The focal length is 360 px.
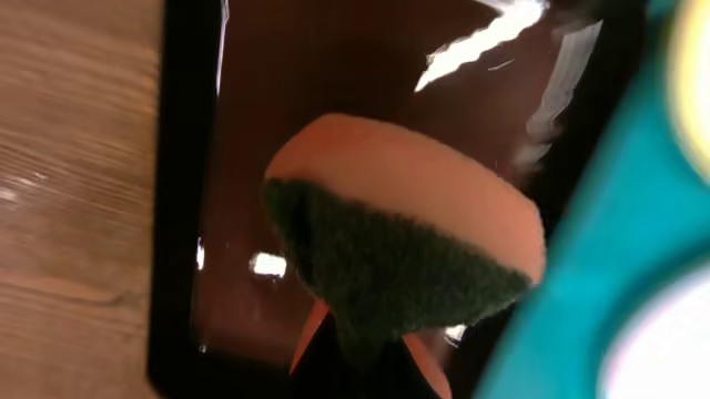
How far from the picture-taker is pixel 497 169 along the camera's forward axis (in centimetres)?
19.0

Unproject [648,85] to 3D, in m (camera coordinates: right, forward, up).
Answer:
(0.141, 0.172, 0.055)

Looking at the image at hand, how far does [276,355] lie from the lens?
0.812 ft

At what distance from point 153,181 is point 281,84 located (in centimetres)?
9.6

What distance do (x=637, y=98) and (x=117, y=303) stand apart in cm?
32.9

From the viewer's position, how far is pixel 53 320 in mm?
250

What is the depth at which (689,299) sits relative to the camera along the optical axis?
21.2 cm

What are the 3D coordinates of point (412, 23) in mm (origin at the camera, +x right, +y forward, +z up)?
(26, 169, 83)

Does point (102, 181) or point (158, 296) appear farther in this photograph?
point (102, 181)

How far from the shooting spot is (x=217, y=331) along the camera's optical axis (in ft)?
0.797

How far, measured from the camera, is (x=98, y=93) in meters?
0.192

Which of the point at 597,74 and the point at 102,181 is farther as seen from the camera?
the point at 102,181

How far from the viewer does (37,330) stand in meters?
0.254

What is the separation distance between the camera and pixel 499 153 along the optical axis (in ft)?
0.617

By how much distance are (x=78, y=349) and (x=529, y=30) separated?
351 mm

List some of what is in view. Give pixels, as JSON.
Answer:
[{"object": "orange sponge", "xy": [399, 243]}]

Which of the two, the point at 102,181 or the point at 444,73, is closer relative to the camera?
the point at 444,73

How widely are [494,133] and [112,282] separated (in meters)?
0.253
